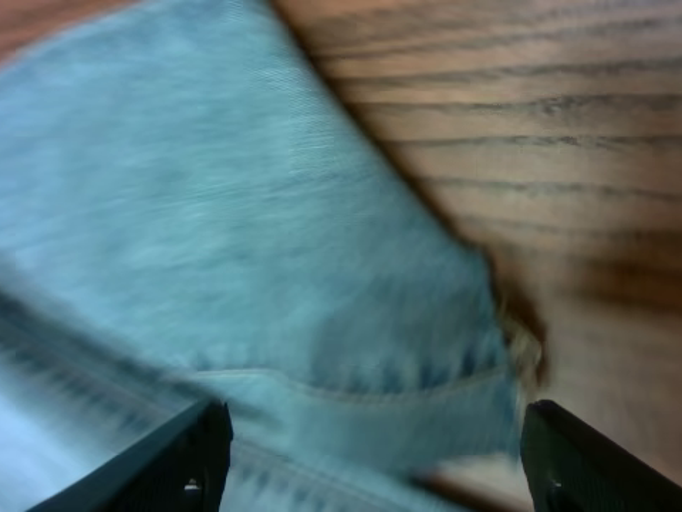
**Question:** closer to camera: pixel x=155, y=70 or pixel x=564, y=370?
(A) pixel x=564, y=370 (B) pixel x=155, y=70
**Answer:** A

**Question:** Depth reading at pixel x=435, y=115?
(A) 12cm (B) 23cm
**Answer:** A

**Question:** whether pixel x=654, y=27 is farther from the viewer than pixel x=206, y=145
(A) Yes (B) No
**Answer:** B

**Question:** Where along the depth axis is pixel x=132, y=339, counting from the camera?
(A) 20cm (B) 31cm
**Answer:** A

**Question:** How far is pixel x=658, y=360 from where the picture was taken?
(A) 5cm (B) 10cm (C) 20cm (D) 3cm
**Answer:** B

